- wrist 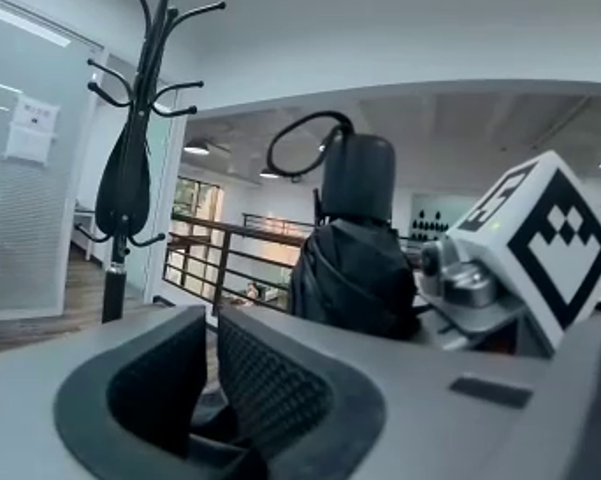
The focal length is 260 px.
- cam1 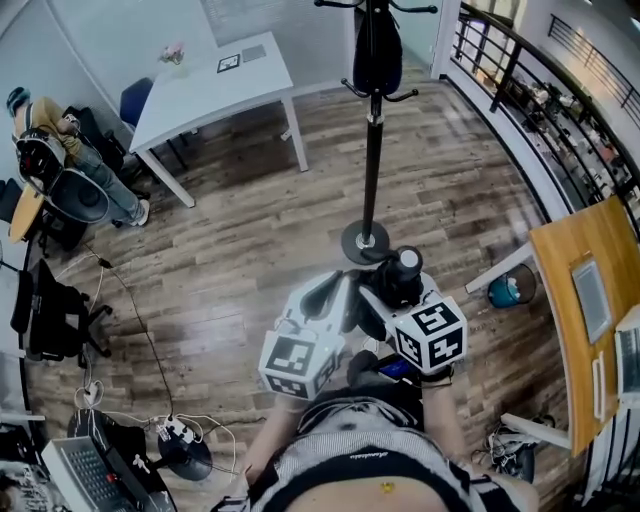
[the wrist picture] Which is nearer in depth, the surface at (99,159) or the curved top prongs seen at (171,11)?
The curved top prongs seen at (171,11), I think.
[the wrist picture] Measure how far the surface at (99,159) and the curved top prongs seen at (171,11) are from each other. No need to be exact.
roughly 3.4 metres
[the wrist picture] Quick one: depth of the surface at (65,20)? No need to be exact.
1.0 metres, roughly.
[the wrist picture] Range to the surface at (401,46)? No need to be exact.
Roughly 1.6 metres from the viewpoint.
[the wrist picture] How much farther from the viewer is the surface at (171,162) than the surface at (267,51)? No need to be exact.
Depth difference is 0.4 metres.
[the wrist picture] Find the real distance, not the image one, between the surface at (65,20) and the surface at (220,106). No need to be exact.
1.6 metres or so.
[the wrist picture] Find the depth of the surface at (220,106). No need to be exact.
Maybe 2.3 metres.
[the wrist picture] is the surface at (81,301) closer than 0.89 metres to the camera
No.
